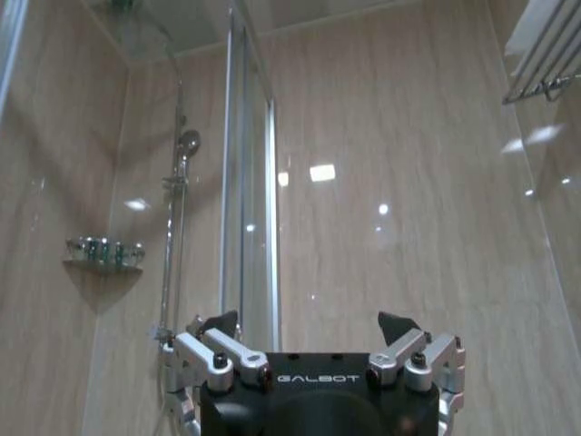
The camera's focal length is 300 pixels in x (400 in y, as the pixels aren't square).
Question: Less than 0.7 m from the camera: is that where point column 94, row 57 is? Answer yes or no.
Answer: no

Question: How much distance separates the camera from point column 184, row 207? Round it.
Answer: Point column 184, row 207 sits 1.4 m from the camera.

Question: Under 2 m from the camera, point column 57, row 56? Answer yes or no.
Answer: yes

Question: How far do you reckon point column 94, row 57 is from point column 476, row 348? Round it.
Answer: Taking depth into account, point column 94, row 57 and point column 476, row 348 are 2.0 m apart.

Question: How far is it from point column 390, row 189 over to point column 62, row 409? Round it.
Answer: A string stretched from point column 390, row 189 to point column 62, row 409 would measure 1.5 m.

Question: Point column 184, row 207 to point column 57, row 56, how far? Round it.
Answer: distance from point column 184, row 207 to point column 57, row 56 is roughly 0.7 m

